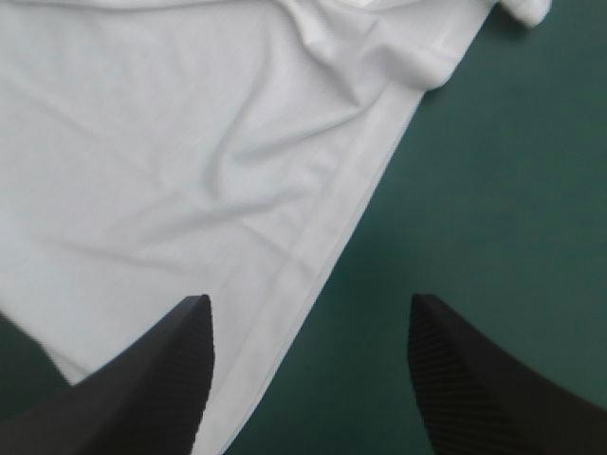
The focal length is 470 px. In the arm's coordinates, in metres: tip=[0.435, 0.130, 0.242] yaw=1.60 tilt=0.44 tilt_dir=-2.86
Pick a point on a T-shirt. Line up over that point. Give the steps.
T-shirt: pixel (170, 180)
Where the gripper would land: (335, 276)
Offset right in the picture ≈ -0.104 m
Offset up in the picture ≈ 0.057 m
Picture right, in the arm's axes = (cos(yaw), sin(yaw)) = (cos(1.60), sin(1.60)) = (-0.029, 1.000)
Picture up, in the arm's axes = (-sin(yaw), cos(yaw)) = (-1.000, -0.029)
Move = offset right × picture right + offset up × picture up = -0.104 × (-0.029, 1.000) + 0.057 × (-1.000, -0.029) = (-0.054, -0.106) m
Goal = tip + move = (0.435, 0.130) + (-0.054, -0.106) = (0.381, 0.024) m
Distance to move = √((-0.054)² + (-0.106)²) = 0.119 m
Lined up already (within 0.02 m)? 0.119 ≥ 0.02, so no
